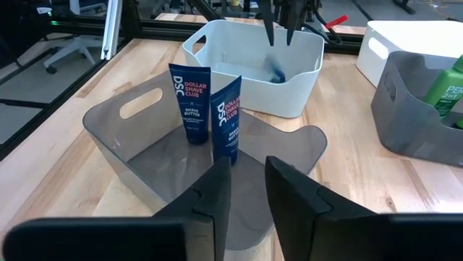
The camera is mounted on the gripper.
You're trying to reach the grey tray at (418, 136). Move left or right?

right

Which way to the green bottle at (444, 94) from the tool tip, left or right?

right

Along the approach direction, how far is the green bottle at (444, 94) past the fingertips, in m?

0.203 m

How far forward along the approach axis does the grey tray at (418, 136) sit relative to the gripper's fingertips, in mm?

156 mm

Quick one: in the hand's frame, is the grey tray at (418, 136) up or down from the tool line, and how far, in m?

0.049 m down

